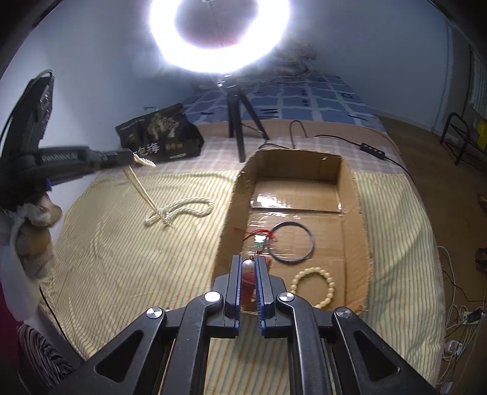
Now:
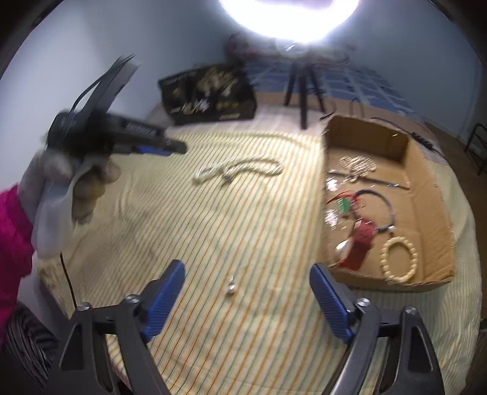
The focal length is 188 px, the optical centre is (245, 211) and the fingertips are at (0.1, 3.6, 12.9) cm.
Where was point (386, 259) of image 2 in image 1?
[295, 290]
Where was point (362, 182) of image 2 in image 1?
[286, 214]
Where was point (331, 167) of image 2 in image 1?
[255, 202]
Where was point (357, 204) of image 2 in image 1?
[270, 239]
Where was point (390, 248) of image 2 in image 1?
[300, 280]
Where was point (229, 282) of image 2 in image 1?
[166, 307]
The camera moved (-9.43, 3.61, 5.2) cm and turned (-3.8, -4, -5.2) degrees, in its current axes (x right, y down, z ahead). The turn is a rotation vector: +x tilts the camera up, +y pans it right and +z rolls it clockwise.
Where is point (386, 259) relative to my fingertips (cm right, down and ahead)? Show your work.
Match in image 1: (295, 290)
Lens distortion: too large to triangulate
Depth ≈ 17.2 cm
Right of the camera ≈ 17.0 cm
Down from the camera ≈ 5.7 cm
From the fingertips = (right, down, depth) − fingertips = (17.0, 5.7, 17.2) − (0.1, 3.6, 12.9) = (16.9, 2.1, 4.3) cm
Is that point where the fingertips would close? no
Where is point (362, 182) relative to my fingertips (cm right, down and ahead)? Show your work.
Match in image 1: (286, 214)
Lens distortion: too large to triangulate
Depth ≈ 24.4 cm
Right of the camera ≈ 17.9 cm
Down from the camera ≈ -4.4 cm
From the fingertips = (right, down, depth) − fingertips = (17.9, -4.4, 24.4) − (0.1, 3.6, 12.9) = (17.8, -8.0, 11.5) cm
Is that point where the fingertips would close? no
